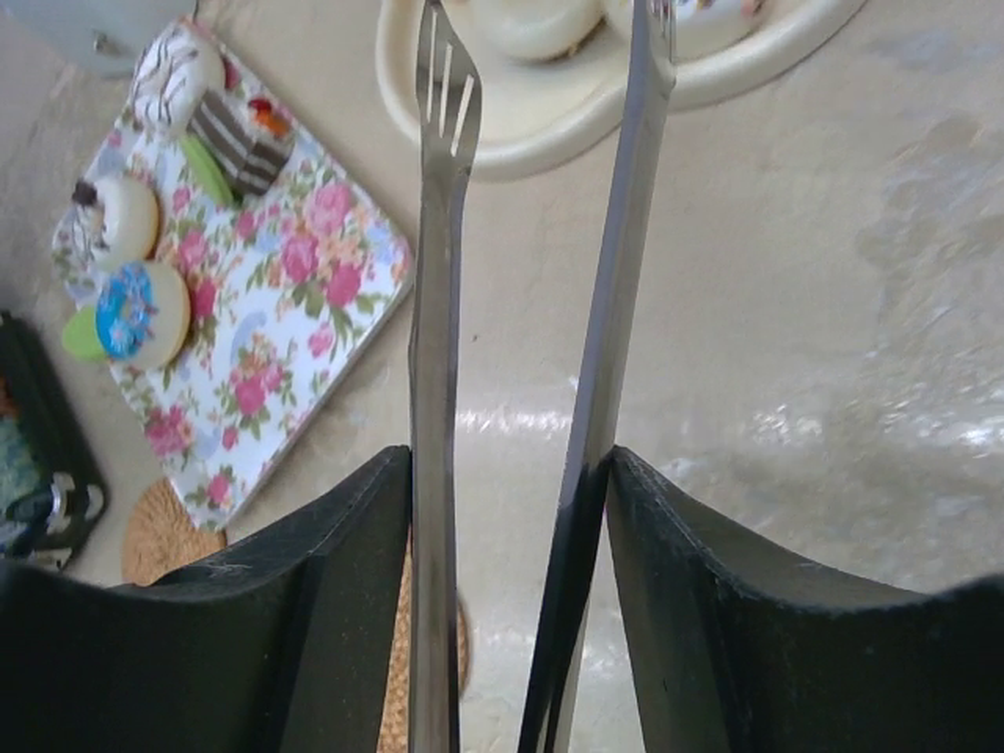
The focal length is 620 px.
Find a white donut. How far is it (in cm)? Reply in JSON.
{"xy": [179, 66], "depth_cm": 38.0}
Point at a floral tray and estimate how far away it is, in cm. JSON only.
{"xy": [298, 275], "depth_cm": 35.6}
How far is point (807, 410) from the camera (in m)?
0.23
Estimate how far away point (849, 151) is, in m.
0.23
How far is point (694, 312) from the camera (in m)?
0.25
